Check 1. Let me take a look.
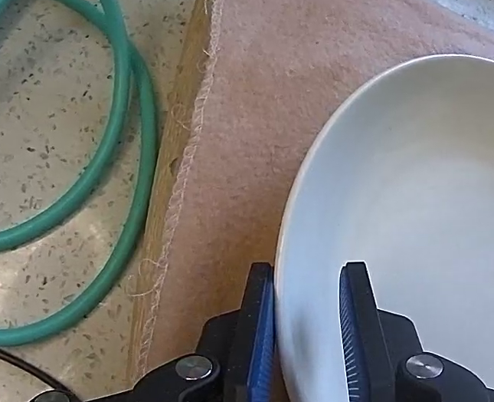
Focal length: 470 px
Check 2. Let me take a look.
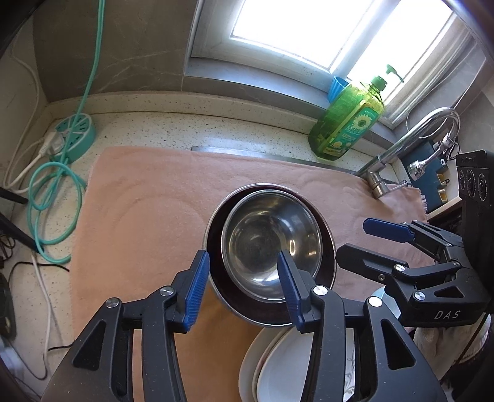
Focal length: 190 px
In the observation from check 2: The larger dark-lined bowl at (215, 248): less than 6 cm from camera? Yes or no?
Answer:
No.
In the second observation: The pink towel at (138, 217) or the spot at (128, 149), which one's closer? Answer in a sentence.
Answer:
It's the pink towel at (138, 217).
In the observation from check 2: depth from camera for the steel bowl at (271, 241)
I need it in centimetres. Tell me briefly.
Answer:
Somewhere near 20.5 cm.
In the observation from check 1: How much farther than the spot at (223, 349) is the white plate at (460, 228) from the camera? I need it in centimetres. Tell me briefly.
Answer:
About 6.9 cm further away.
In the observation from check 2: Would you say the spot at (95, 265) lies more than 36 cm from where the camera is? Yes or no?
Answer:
No.
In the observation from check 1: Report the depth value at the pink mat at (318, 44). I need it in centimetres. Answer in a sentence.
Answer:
I'd estimate 17.6 cm.
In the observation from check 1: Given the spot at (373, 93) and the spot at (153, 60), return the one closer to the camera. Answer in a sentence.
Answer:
The spot at (373, 93) is nearer the lens.
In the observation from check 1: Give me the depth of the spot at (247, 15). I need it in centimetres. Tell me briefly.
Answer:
Approximately 16.7 cm.
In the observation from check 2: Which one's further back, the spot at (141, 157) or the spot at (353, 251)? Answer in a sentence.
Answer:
I'd go with the spot at (141, 157).
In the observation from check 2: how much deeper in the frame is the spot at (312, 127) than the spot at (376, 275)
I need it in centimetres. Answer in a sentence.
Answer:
The spot at (312, 127) sits 33.9 cm further back.
